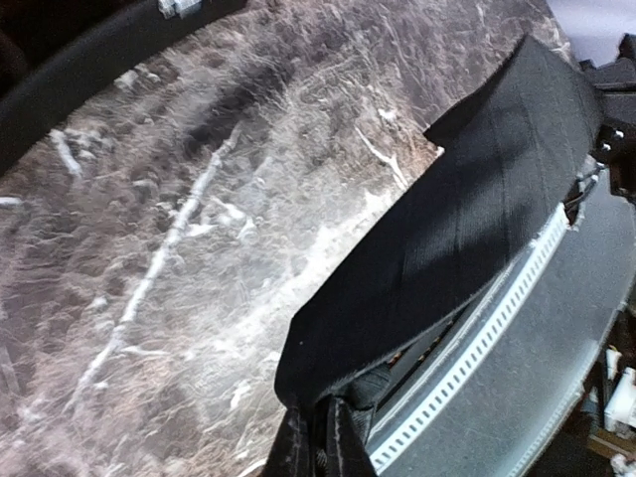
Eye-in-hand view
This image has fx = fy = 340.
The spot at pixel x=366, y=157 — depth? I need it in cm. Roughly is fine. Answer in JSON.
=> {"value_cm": 28}
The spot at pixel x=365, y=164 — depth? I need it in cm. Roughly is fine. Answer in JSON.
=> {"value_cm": 28}
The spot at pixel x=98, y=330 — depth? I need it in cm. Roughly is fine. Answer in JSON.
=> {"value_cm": 22}
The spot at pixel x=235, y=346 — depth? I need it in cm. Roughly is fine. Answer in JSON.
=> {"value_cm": 26}
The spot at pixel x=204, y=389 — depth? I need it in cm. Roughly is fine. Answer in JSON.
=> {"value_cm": 25}
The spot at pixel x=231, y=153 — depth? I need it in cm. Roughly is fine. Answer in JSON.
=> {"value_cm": 24}
